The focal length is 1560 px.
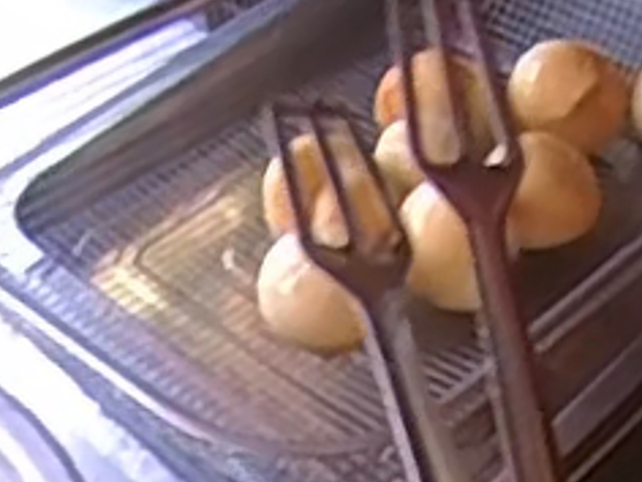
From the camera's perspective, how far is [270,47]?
0.769m

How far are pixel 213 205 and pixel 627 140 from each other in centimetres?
20.1

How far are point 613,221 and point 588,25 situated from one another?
137 millimetres

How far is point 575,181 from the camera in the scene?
674 mm

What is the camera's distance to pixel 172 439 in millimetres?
630

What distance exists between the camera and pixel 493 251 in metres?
0.376

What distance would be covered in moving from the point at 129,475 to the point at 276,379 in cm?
7.2

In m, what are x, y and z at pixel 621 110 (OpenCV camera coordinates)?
(0.139, -0.060, 0.711)

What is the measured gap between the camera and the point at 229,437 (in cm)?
60.6

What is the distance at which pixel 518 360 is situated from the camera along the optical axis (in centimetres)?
37.4

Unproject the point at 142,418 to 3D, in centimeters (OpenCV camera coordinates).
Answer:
(-6.9, 6.9, 63.1)

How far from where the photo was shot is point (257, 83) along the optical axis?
76.4 cm

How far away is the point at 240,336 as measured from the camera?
69.3 cm

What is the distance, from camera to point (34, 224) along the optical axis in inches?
26.96

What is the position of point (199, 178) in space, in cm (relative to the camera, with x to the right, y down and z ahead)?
(-5.5, -2.9, 72.6)

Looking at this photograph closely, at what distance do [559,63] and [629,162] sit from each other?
8.8cm

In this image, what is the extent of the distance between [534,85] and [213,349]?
184 mm

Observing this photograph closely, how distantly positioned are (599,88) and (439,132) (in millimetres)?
86
